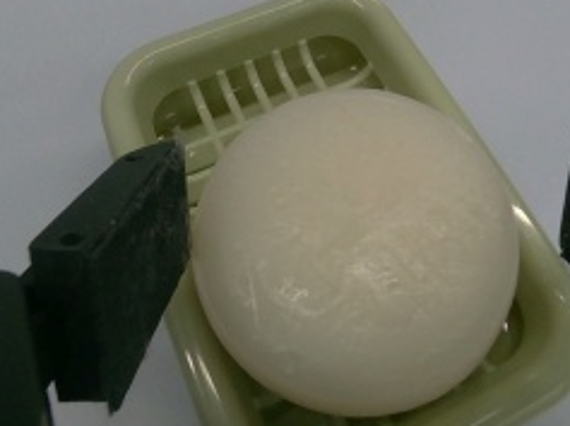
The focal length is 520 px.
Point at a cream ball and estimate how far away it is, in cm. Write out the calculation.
Location: (357, 232)
Endpoints: (205, 187), (504, 315)
Apparent size = √((504 − 205)² + (315 − 187)²) = 325 px
True size ≈ 6.1 cm
Distance from the camera = focal length × true size / apparent size = 520 × 6.1 / 325 = 9.8 cm
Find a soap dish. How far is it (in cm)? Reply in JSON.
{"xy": [318, 39], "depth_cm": 15.8}
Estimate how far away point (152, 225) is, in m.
0.081
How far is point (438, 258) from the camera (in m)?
0.097
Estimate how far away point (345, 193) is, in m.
0.103
